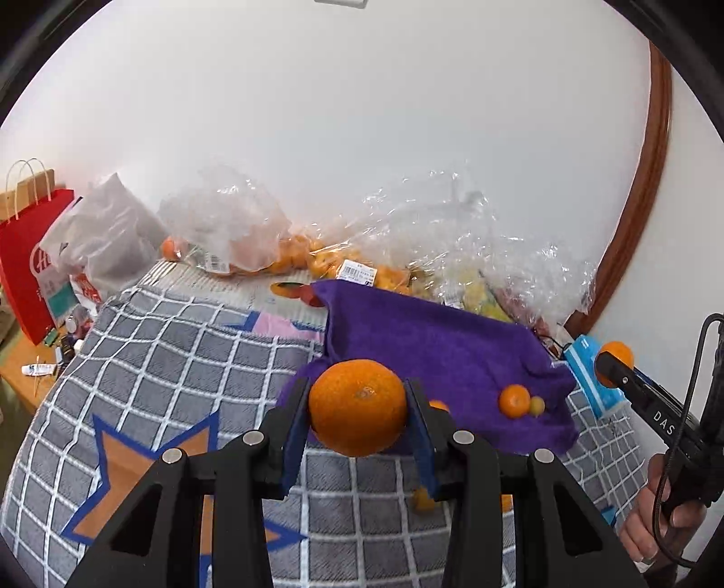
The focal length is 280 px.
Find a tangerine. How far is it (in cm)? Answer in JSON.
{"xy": [358, 403], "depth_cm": 9.3}
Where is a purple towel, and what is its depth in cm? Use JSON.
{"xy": [464, 356], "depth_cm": 36.6}
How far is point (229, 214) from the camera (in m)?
0.265
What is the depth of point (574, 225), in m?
0.470
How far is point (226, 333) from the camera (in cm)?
28.5
